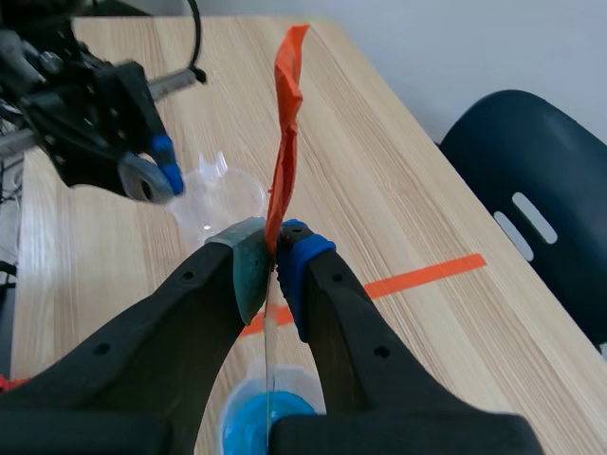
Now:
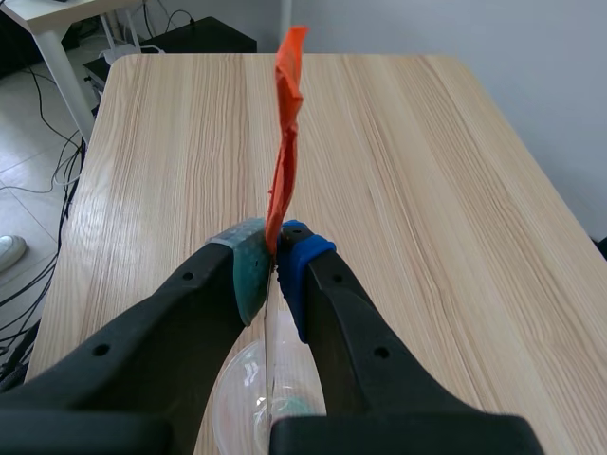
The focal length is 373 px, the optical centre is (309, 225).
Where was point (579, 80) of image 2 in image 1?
[426, 35]
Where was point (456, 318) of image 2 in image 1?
[334, 180]
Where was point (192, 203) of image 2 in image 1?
hidden
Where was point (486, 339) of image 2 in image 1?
[355, 190]
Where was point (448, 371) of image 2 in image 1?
[330, 209]
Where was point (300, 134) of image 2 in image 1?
[210, 76]
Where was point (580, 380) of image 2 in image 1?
[415, 206]
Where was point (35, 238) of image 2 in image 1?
out of view
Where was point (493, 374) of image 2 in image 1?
[360, 208]
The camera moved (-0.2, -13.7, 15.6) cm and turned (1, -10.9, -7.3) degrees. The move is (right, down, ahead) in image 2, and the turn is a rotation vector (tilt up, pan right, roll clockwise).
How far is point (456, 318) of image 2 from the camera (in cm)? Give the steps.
In image 1: (334, 180)
Lens distortion: small
With the camera's turn undone = (334, 180) rotated by (-1, 10.9, 7.3) degrees = (412, 193)
Parallax in y = 193 - 318 = -125 px
Pixels from centre = 193 - 225 = -32 px
Depth = (focal length · move down - pixels from centre · move ahead) / parallax = (373 · (-13.7) - (-32) · 15.6) / (-125) = (-5110.1 - (-499.2)) / (-125) = -4610.9 / (-125) = 36.9 cm
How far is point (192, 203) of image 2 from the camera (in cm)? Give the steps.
In image 1: hidden, so can't triangulate
Estimated depth ≈ 43.1 cm
